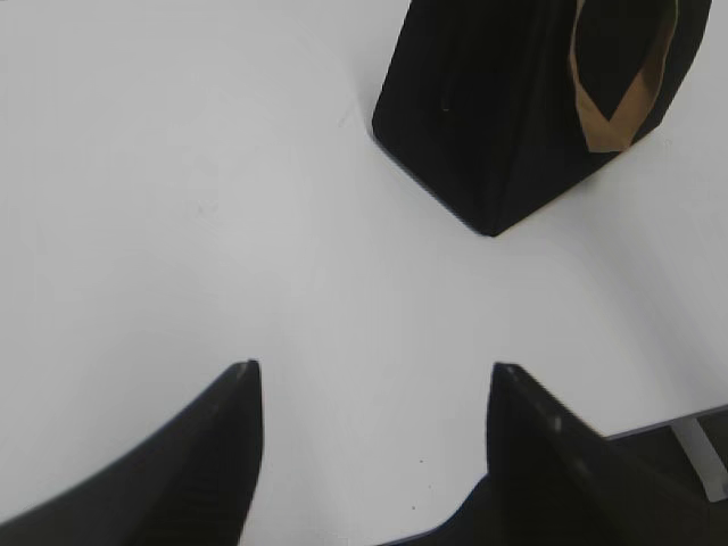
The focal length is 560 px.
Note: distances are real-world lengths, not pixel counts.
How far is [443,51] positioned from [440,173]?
3.74 inches

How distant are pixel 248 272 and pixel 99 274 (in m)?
0.102

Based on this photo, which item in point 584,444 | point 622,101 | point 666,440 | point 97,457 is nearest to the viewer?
point 584,444

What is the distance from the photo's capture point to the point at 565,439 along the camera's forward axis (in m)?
0.087

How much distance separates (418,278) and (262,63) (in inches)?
11.11

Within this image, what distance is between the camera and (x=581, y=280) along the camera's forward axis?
42.4 centimetres

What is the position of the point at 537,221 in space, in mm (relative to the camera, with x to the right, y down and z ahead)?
(141, -27, 456)

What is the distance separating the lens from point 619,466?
80 mm

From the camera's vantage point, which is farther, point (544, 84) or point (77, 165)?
point (77, 165)

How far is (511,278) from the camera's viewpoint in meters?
0.421

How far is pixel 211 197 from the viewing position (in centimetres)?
44.5

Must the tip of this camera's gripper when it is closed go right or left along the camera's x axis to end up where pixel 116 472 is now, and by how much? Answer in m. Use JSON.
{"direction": "left", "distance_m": 0.036}

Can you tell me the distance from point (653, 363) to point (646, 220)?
0.134m

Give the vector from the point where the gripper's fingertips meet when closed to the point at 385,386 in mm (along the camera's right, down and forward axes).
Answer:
(11, 54, 242)

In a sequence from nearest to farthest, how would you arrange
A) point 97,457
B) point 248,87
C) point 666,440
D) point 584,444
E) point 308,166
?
point 584,444 → point 97,457 → point 666,440 → point 308,166 → point 248,87

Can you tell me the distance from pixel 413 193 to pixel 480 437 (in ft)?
0.664

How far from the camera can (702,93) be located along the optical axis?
57.1 cm

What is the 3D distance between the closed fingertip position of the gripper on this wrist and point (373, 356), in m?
0.257

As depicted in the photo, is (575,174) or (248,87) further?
(248,87)

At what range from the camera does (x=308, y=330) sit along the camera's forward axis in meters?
0.382

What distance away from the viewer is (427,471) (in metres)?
0.333

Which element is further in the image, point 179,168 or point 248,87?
point 248,87

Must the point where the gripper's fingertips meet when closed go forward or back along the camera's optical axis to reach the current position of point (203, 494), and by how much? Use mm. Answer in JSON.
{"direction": "back", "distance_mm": 38}

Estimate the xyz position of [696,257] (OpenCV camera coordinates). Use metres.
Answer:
(0.262, 0.003, 0.445)

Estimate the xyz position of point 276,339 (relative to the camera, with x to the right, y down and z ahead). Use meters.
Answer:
(-0.059, 0.057, 0.376)

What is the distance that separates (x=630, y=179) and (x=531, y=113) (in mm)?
178

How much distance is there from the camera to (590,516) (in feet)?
0.232
